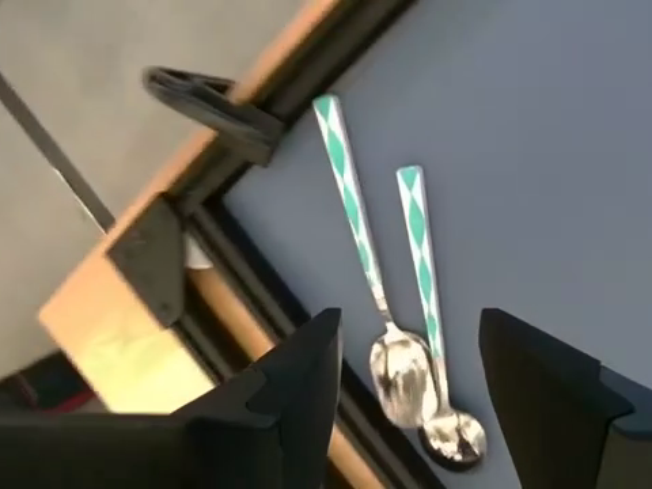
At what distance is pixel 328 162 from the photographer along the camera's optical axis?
0.751 feet

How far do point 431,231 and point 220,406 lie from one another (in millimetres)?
174

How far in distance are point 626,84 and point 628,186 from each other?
43 mm

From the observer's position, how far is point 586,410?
0.194ft

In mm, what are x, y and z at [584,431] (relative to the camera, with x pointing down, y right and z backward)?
(27, 38, -60)

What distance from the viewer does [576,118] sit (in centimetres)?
18.3

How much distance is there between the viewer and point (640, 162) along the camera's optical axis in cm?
17.6

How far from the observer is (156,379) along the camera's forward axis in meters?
0.290

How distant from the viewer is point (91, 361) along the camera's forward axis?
1.042ft

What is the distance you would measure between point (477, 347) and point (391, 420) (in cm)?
6.2

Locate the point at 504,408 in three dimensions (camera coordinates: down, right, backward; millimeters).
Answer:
(34, 37, -86)

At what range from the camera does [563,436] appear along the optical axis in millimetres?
65

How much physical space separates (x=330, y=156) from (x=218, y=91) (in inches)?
2.71

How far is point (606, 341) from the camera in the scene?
19.6cm

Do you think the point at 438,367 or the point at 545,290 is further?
the point at 438,367

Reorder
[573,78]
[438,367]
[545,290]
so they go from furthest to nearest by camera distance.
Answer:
[438,367]
[545,290]
[573,78]

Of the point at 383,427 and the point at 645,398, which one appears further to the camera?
the point at 383,427
